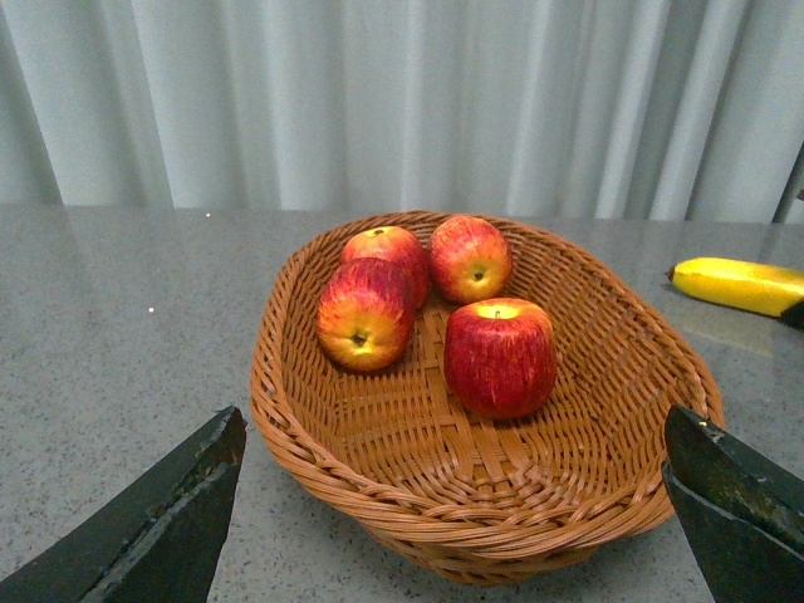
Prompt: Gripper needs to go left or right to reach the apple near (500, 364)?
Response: right

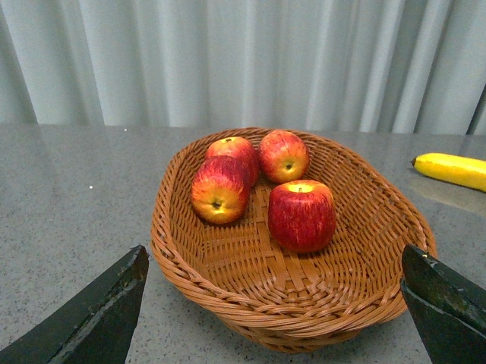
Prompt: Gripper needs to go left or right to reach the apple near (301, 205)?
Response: right

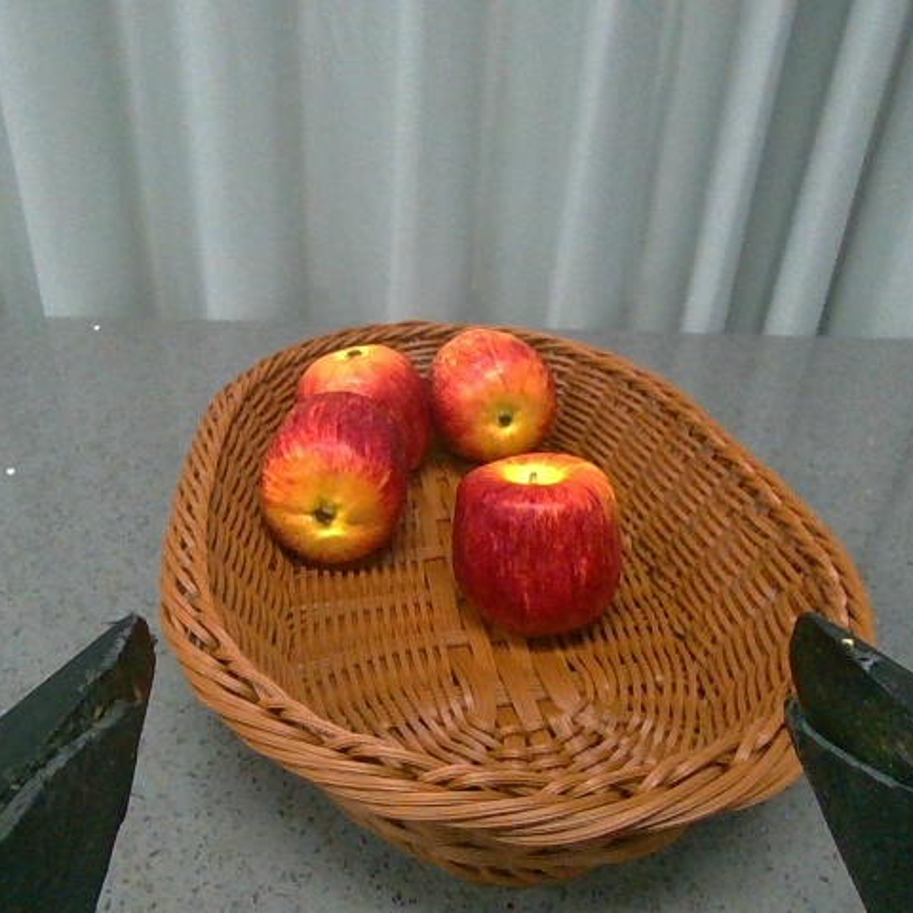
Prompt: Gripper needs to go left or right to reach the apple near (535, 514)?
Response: right

